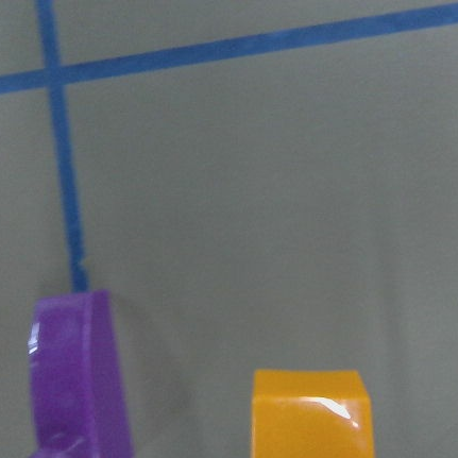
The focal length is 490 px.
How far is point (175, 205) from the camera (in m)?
0.26
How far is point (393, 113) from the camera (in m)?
0.25
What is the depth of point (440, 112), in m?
0.24
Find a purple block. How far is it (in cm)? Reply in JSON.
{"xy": [84, 451], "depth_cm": 22.8}
